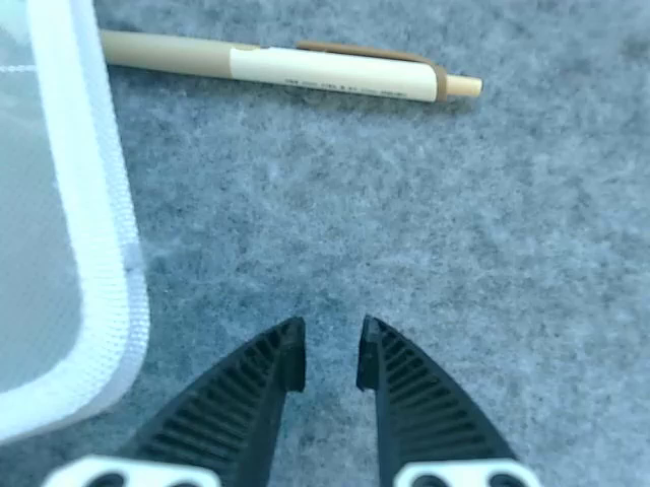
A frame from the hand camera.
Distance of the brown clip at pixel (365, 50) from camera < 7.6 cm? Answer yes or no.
no
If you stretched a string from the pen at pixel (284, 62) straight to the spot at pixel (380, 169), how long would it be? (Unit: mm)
It comes to 47 mm.
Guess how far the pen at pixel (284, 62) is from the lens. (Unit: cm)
The camera is 15 cm from the pen at pixel (284, 62).
